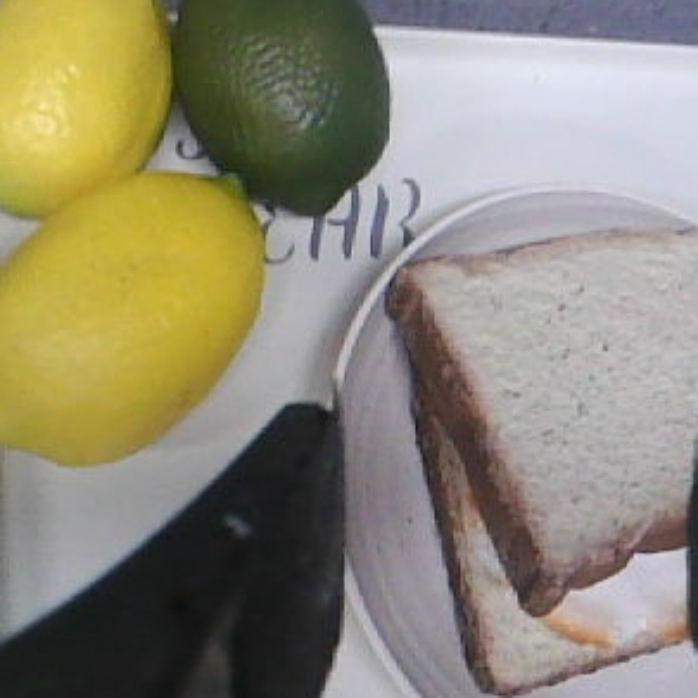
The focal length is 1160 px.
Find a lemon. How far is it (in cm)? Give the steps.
Position in the image: (115, 319)
Endpoints: (33, 235), (197, 399)
Span in pixels = √((197 − 33)² + (399 − 235)²) = 232 px
Real span ≈ 5.8 cm
Distance from the camera = focal length × real span ÷ span in pixels = 1160 × 5.8 ÷ 232 = 29.0 cm
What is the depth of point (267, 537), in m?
0.09
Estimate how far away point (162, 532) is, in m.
0.09
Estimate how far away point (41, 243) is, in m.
0.29
